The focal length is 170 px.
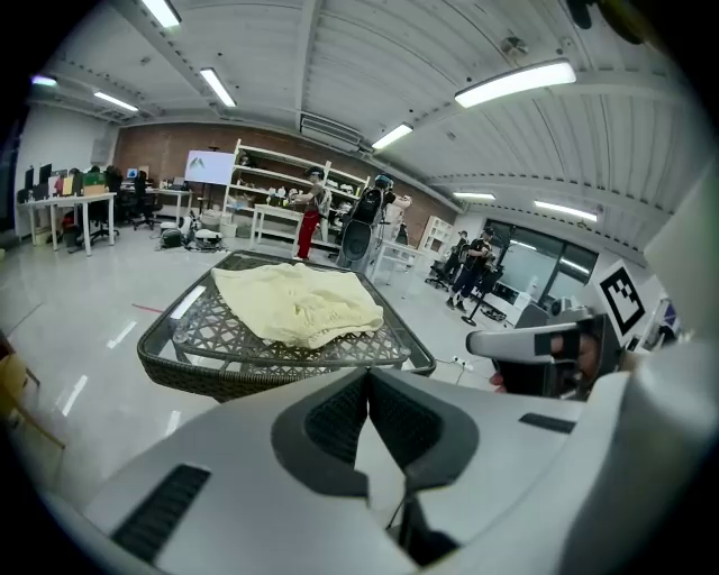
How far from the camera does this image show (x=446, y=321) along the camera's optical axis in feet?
7.68

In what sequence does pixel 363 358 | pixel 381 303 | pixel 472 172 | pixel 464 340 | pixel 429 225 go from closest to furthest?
pixel 363 358
pixel 381 303
pixel 464 340
pixel 472 172
pixel 429 225

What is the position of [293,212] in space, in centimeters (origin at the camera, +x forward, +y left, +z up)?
(268.9, 117.6, 129.8)

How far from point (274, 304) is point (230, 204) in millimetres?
3969

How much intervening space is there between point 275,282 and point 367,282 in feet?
1.41

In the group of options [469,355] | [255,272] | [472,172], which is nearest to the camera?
[255,272]

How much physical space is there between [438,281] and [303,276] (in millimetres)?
4394

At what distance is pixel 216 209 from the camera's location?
3.04 metres

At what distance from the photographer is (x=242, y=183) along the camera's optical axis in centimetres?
282.4

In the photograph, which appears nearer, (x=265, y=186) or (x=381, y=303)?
(x=381, y=303)

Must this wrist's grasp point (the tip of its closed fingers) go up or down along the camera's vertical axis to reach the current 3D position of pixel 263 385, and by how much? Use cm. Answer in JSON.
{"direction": "down", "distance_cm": 9.5}

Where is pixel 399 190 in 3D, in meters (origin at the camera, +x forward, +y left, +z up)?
(4.507, -1.100, 2.847)

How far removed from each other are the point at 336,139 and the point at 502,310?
5812 millimetres

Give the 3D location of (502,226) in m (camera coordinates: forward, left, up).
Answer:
(4.305, -4.472, 1.949)

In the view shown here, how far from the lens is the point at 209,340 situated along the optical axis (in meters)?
0.24

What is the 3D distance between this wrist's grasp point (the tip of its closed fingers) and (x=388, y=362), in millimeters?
291

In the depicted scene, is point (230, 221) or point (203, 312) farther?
point (230, 221)

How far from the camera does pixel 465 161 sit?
270.3 cm

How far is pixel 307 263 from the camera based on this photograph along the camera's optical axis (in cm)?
77.3

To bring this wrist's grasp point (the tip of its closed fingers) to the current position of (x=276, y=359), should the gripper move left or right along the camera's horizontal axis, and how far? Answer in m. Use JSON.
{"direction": "left", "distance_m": 0.162}

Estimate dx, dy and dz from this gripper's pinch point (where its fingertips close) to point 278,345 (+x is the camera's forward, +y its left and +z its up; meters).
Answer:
(0.200, 0.175, -0.062)

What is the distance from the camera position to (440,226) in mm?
5324

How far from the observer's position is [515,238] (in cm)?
399.2

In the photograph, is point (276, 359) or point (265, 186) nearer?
point (276, 359)

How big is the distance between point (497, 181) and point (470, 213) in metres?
2.71

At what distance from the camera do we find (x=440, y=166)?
3.40m

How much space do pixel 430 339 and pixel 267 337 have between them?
1806mm
